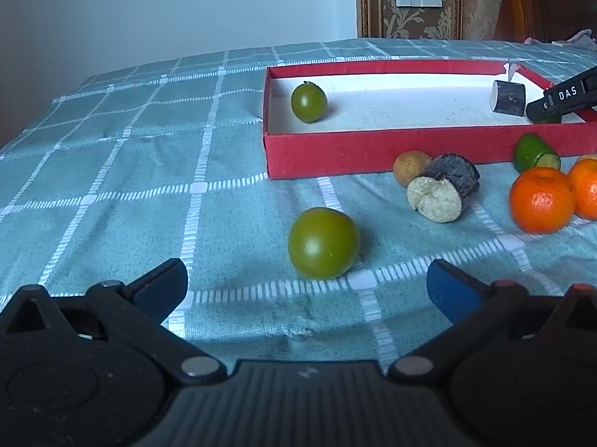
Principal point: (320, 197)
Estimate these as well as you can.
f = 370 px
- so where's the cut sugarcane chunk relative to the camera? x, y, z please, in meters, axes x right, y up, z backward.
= 0.074, -0.009, -0.187
